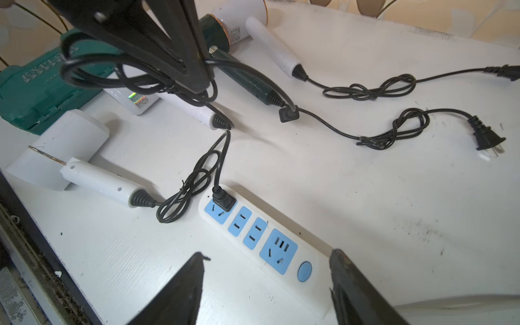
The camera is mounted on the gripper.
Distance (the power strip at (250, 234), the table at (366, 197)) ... 0.17 m
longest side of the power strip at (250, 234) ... 0.18 m
